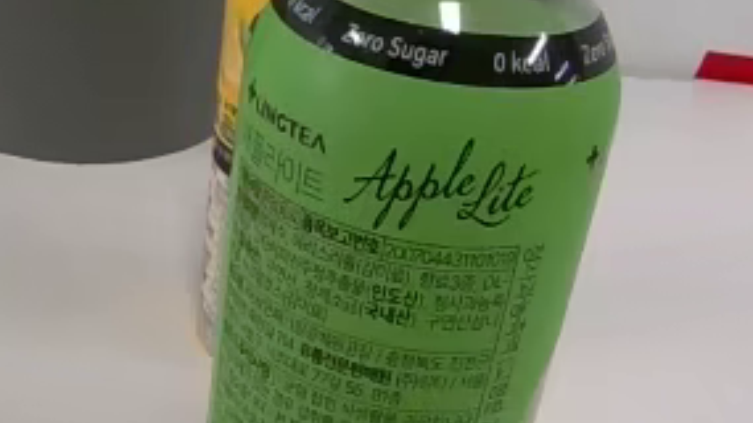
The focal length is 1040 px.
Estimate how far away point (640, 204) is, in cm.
48.3
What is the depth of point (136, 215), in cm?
43.3
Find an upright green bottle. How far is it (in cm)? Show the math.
Pixel: (400, 294)
Opposite edges: (229, 220), (573, 277)
Size in pixels = √((573 − 229)² + (277 − 220)²) = 349 px
True size ≈ 5.8 cm
Distance from the camera = focal length × true size / size in pixels = 1040 × 5.8 / 349 = 17.3 cm
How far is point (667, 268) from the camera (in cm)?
43.1
